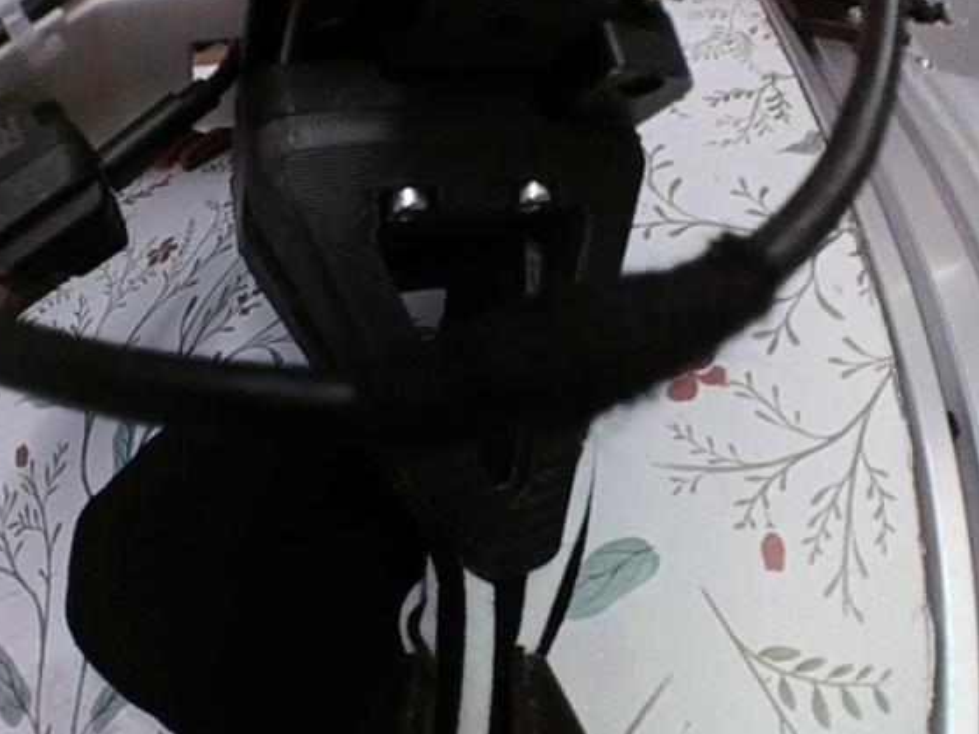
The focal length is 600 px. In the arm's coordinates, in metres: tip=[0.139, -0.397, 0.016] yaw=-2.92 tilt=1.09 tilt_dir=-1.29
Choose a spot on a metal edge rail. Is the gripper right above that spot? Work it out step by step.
Metal edge rail: at (920, 338)
Spot straight below the gripper: (473, 677)
Offset right in the image ≈ 0.123 m
Offset up in the image ≈ 0.072 m
Image right, in the arm's axes = (cos(yaw), sin(yaw)) = (cos(-2.92), sin(-2.92)) = (-0.976, -0.220)
Image up, in the arm's axes = (-sin(yaw), cos(yaw)) = (0.220, -0.976)
Move = offset right × image right + offset up × image up = 0.123 × (-0.976, -0.220) + 0.072 × (0.220, -0.976) = (-0.104, -0.097) m
Goal = tip + move = (0.139, -0.397) + (-0.104, -0.097) = (0.035, -0.494) m
Distance to move = √((-0.104)² + (-0.097)²) = 0.142 m
Lined up (within 0.02 m)? 0.142 ≥ 0.02, so no
